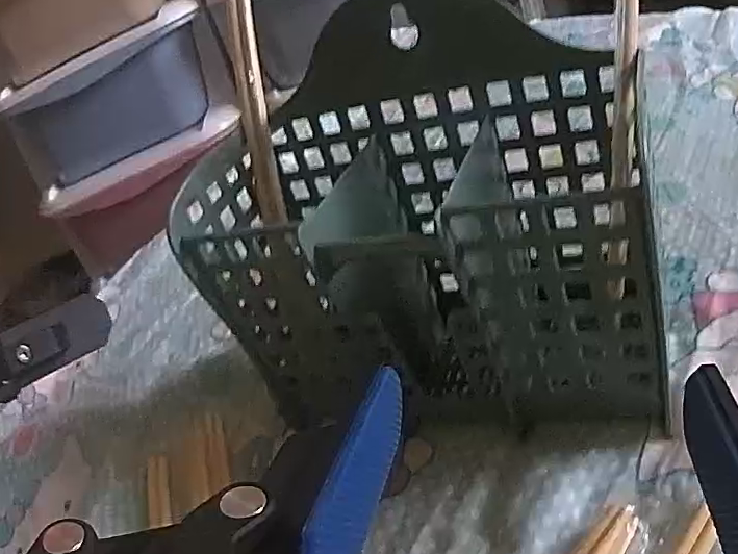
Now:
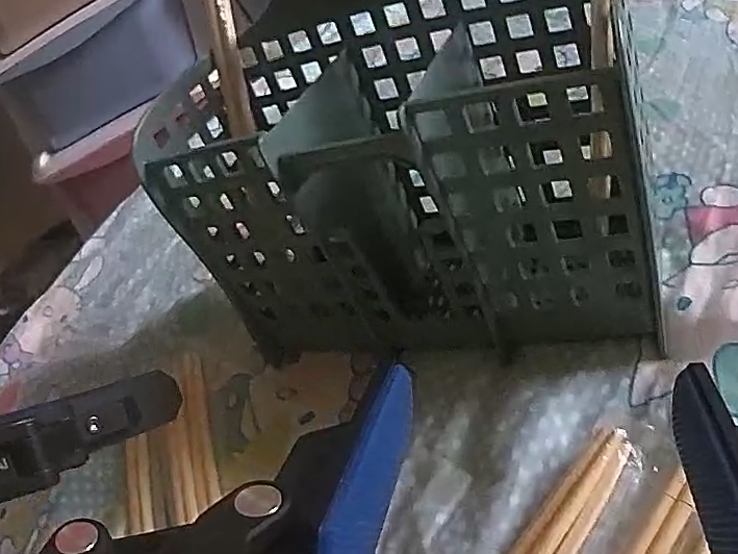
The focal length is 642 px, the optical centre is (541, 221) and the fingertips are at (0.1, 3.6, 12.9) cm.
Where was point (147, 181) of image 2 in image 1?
[179, 252]
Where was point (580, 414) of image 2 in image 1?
[592, 488]
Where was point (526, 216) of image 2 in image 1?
[547, 308]
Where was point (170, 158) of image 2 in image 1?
[205, 236]
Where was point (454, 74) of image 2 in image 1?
[481, 170]
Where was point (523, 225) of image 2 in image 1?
[544, 317]
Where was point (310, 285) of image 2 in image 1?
[335, 359]
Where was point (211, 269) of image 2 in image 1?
[238, 335]
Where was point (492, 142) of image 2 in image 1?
[520, 245]
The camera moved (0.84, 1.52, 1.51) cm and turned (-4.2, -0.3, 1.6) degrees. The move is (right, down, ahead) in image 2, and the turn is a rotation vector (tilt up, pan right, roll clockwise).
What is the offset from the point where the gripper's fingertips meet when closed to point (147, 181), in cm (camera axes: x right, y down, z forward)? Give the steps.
In image 1: (179, 252)
Lens distortion: too large to triangulate
Estimated depth ≈ 20.2 cm
Right of the camera ≈ -14.4 cm
Down from the camera ≈ -1.4 cm
From the fingertips = (right, down, depth) − fingertips = (-14.4, -1.4, 20.2) − (0.1, 3.6, 12.9) = (-14.5, -5.0, 7.3) cm
Is that point where the fingertips would close? no
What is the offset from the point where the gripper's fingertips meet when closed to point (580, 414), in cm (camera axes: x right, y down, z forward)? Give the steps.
In image 1: (592, 488)
Lens distortion: too large to triangulate
Estimated depth ≈ 20.6 cm
Right of the camera ≈ 1.3 cm
Down from the camera ≈ 6.4 cm
From the fingertips = (right, down, depth) − fingertips = (1.3, 6.4, 20.6) − (0.1, 3.6, 12.9) = (1.2, 2.8, 7.7) cm
Is that point where the fingertips would close? no
